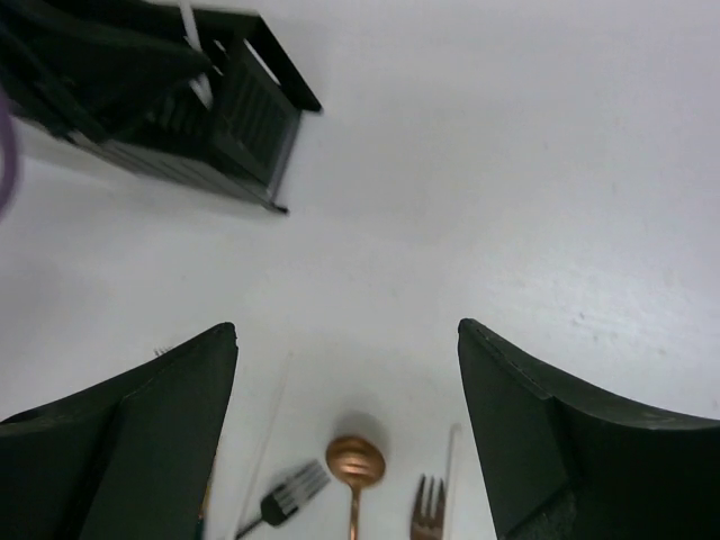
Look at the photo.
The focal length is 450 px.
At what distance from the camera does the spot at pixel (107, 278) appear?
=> 17.8 in.
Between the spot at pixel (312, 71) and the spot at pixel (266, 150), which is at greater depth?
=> The spot at pixel (312, 71).
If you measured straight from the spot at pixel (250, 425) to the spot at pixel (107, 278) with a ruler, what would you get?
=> 8.5 in.
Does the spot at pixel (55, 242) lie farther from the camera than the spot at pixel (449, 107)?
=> Yes.
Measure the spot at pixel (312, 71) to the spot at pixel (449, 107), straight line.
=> 5.5 in.
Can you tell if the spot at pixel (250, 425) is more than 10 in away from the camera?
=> Yes.
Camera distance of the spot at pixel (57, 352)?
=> 17.9 in.
